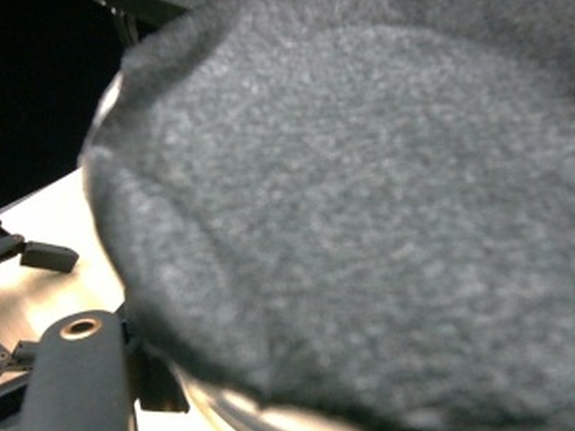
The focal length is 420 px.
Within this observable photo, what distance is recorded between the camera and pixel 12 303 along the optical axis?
0.363 m

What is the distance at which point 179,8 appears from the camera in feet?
0.645

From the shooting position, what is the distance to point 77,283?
36.9cm

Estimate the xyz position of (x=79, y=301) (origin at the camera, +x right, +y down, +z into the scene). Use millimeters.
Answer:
(-172, 71, 356)

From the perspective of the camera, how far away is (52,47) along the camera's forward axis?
112.0 centimetres

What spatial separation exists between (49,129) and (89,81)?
18.1 centimetres

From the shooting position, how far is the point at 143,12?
22.3 centimetres

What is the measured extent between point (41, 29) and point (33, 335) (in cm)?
102.4

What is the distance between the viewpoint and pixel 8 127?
3.835 ft

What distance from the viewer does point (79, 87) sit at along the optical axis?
3.991ft

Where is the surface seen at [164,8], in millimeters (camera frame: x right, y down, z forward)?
(-59, -100, 206)

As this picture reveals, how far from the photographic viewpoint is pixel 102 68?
4.017ft

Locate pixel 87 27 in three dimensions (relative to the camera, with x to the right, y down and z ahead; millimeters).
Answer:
(-531, -500, 1142)

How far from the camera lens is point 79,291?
36.4cm
